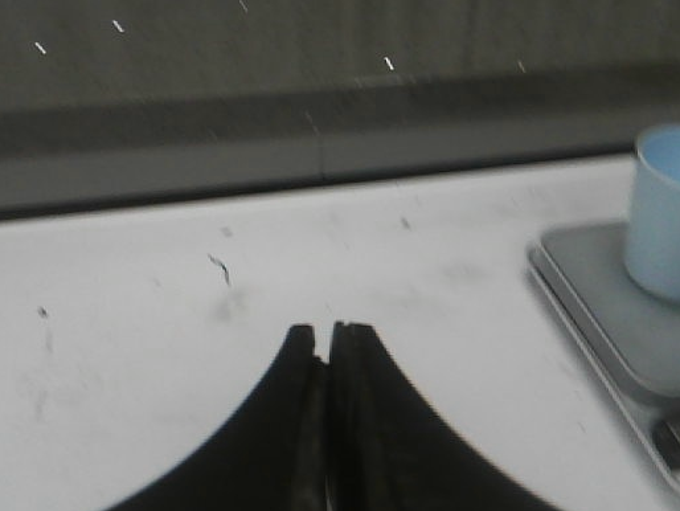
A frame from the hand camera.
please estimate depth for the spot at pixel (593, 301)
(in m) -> From where the picture was taken, the spot at pixel (593, 301) is about 0.410 meters away.
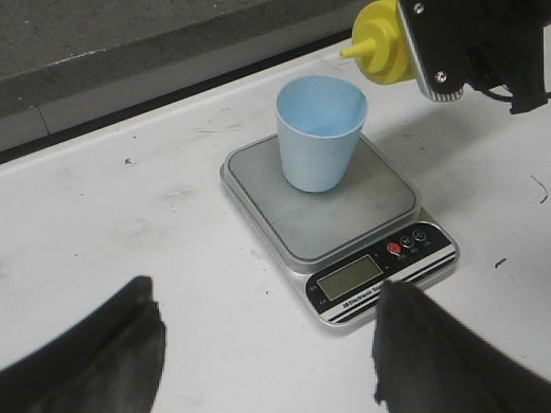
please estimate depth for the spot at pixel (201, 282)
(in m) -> From where the picture was taken, the spot at pixel (201, 282) is about 0.451 meters away.
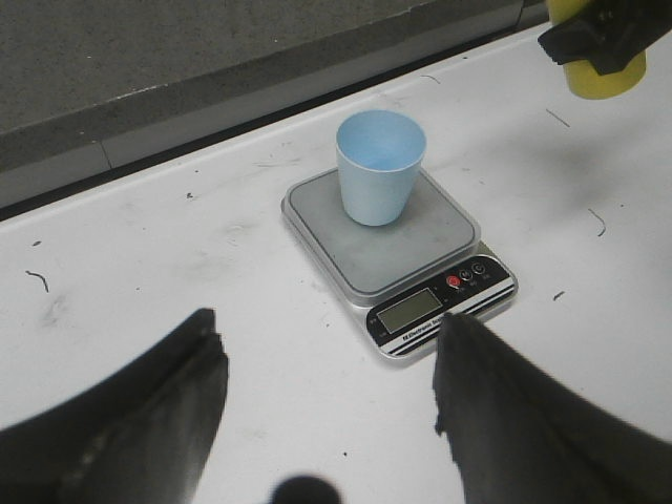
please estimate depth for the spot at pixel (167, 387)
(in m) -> From where the picture was taken, the spot at pixel (167, 387) is about 0.087 meters away.
